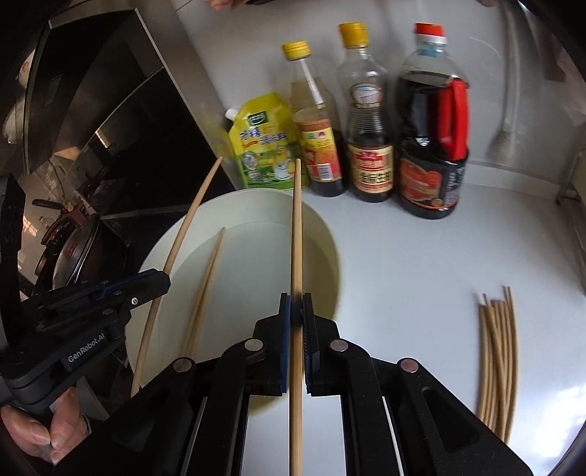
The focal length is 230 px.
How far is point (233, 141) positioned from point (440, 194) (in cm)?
34.9

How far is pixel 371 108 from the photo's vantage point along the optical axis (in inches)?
8.38

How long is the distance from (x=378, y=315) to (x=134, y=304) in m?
0.234

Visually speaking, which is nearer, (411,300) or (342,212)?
(411,300)

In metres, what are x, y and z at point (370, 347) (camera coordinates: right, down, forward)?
(0.081, 0.105, 0.215)

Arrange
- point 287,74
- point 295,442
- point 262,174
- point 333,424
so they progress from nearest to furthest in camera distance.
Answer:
point 295,442 → point 333,424 → point 287,74 → point 262,174

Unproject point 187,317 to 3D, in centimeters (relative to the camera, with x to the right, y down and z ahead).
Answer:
(-14.5, 9.2, 27.2)

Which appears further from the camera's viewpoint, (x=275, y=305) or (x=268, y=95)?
(x=268, y=95)

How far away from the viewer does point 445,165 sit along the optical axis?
8.07 inches

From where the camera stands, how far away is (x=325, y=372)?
7.1cm

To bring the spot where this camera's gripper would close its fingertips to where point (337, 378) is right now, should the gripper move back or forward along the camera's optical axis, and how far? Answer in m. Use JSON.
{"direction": "back", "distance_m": 0.061}

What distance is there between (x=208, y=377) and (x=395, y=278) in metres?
0.240

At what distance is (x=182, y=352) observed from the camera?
24.1 centimetres

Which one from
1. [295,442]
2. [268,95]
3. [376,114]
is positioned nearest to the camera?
[295,442]

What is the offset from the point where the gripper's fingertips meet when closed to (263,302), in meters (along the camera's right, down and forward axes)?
(-0.038, 0.025, 0.127)

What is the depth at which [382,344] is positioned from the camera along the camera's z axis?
212 mm

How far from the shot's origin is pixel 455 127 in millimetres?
165

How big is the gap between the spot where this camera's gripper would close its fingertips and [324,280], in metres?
0.126

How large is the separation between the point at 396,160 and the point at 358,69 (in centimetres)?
13.8

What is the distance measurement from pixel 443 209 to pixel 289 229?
22.0 cm

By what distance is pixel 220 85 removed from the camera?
0.295 metres

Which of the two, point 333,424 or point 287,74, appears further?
point 287,74

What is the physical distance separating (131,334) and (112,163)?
48.6 centimetres

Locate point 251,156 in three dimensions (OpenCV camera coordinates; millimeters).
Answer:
(-77, -168, 375)

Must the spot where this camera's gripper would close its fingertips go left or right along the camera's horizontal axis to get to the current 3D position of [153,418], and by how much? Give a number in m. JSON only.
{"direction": "left", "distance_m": 0.045}

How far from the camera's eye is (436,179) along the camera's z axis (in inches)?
8.84

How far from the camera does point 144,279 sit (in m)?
0.135
